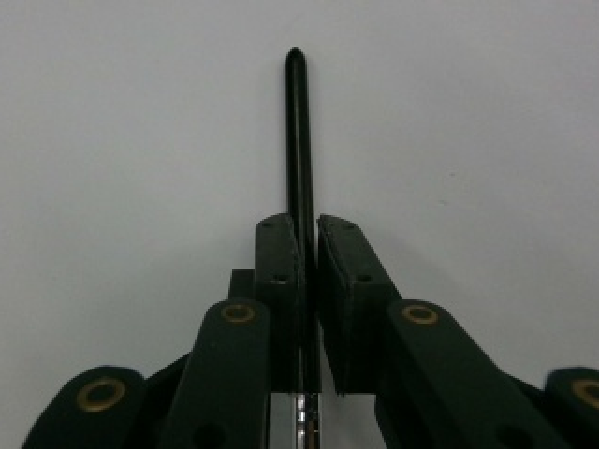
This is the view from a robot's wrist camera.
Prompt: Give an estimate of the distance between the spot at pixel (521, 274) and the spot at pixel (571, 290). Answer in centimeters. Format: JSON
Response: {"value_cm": 1.4}

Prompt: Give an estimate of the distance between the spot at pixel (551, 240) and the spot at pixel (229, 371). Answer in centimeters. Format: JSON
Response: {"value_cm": 10.6}

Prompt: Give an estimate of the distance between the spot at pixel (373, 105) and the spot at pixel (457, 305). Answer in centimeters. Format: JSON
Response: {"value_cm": 6.5}

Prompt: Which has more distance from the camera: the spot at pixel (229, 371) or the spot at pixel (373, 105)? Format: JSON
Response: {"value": "spot at pixel (373, 105)"}

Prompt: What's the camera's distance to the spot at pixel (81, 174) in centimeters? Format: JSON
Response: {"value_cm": 11.7}

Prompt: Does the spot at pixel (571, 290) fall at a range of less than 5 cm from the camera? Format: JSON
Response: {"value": false}

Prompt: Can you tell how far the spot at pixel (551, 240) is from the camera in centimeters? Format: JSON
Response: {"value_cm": 12.1}

